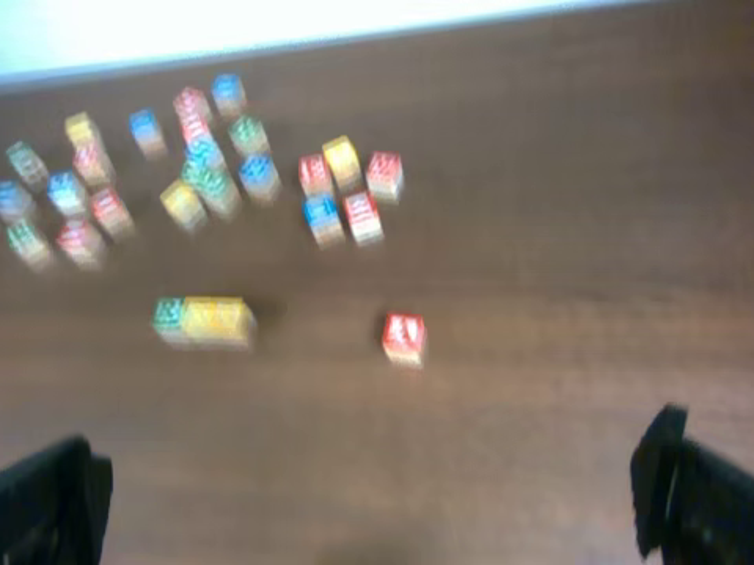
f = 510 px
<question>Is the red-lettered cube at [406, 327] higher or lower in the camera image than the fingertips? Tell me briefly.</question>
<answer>The red-lettered cube at [406, 327] is higher in the camera image.</answer>
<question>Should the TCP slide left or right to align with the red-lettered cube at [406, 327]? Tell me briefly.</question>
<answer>Right, I think.</answer>
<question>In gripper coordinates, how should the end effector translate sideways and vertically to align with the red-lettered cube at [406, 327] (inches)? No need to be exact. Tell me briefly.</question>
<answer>Shift 2 inches right and 6 inches down.</answer>
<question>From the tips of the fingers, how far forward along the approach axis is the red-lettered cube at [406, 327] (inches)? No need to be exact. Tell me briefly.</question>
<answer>It's 12 inches.</answer>
